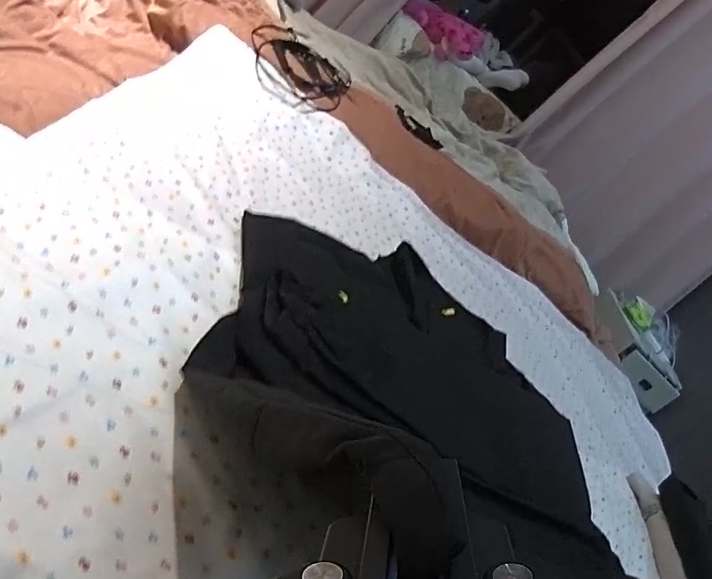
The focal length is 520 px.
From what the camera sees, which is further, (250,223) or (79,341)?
(250,223)

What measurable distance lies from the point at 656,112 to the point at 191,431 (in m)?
1.982

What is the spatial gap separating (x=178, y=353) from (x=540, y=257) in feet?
3.114

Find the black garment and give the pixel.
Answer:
(409, 362)

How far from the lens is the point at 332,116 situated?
0.961m

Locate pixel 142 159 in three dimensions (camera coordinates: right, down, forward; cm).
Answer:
(-25.5, -15.7, 56.4)

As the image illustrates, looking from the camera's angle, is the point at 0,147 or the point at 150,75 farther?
the point at 150,75

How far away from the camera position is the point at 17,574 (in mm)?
208

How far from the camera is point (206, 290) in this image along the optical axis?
482 millimetres

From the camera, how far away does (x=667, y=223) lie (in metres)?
1.885

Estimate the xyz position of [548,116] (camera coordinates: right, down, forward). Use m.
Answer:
(0.661, -0.627, 1.656)

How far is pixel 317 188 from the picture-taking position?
825 millimetres

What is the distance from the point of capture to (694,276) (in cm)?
203.1

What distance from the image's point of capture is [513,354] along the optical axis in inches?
34.58

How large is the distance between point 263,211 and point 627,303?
185.1 cm

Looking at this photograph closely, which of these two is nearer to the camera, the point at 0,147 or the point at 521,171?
the point at 0,147

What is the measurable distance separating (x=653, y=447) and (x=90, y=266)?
3.921ft

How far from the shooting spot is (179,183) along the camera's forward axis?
0.581m
